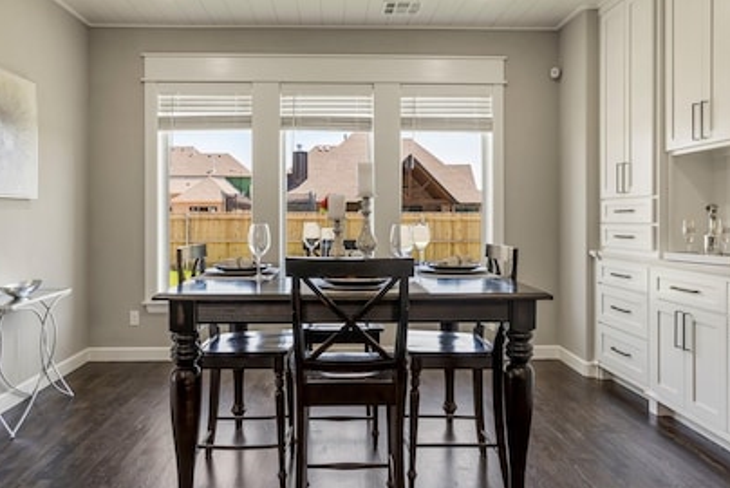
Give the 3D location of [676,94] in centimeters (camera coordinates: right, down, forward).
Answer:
(181, -87, 357)

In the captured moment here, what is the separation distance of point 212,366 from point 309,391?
2.16ft

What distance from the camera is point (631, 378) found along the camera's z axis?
12.9 feet

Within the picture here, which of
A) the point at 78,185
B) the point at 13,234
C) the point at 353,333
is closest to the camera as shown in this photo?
the point at 353,333

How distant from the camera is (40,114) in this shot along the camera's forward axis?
4015 mm

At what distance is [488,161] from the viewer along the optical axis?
5.05 meters

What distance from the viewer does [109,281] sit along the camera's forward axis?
485cm

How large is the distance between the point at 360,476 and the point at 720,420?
1780 mm

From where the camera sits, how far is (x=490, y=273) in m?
3.10

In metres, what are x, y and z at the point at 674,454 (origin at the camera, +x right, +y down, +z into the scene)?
(1.51, 1.03, 3.06)

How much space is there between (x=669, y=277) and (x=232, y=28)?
3.64 m

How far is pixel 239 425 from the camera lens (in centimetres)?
338

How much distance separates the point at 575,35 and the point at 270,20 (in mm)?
2356

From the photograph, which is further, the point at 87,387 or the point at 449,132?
the point at 449,132

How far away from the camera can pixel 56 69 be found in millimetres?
4232

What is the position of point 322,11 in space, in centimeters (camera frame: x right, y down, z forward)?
(-32, -174, 451)

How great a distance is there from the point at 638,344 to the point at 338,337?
247 cm

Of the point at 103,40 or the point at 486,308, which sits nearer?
the point at 486,308

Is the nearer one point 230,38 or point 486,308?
point 486,308

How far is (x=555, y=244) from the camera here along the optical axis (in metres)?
5.04

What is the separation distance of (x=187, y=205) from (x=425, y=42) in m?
2.36

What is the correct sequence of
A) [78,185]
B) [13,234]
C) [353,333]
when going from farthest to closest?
[78,185] > [13,234] > [353,333]

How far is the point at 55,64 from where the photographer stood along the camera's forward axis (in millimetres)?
4200
